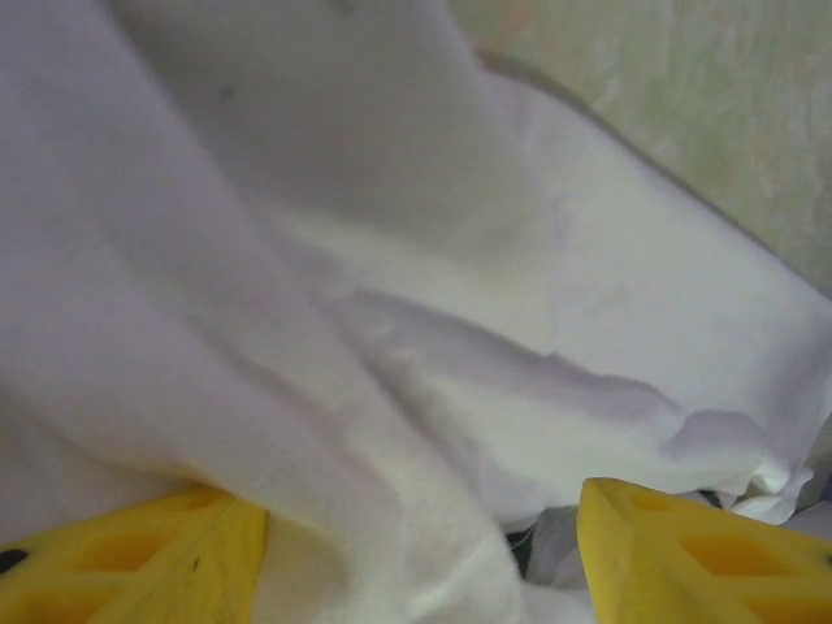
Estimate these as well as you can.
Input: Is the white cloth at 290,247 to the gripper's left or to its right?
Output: Left
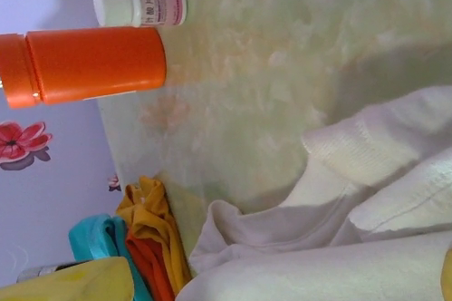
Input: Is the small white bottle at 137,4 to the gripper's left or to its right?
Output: Left
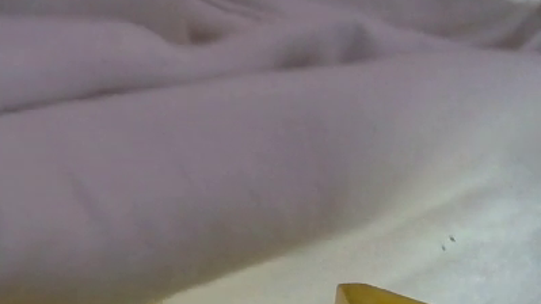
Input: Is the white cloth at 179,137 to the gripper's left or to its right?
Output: Left
